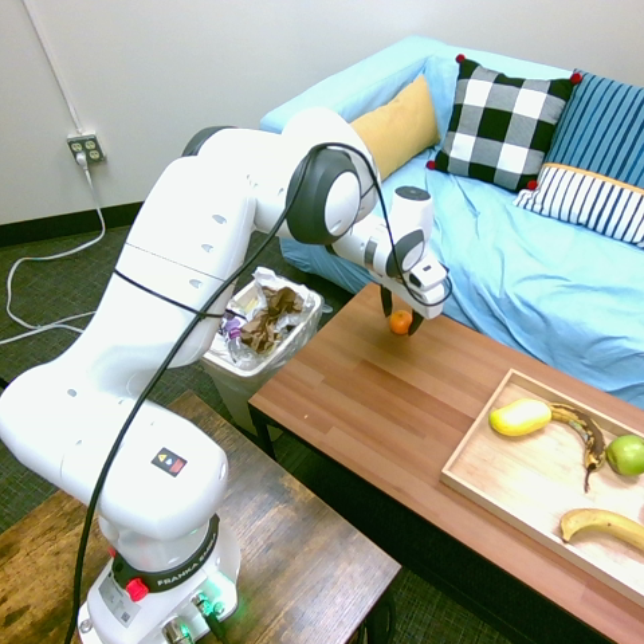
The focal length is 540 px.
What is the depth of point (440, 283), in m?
1.092
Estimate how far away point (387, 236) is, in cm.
95.8
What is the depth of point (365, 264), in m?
0.990
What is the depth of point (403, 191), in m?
0.996
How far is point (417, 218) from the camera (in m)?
0.980
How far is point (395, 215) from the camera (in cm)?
97.5
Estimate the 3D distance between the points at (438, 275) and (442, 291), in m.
0.040
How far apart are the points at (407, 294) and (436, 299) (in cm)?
7.6
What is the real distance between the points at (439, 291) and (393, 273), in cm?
15.9
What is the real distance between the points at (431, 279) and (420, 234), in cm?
11.5
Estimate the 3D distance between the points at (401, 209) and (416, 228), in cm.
4.3
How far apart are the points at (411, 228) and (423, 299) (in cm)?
18.7
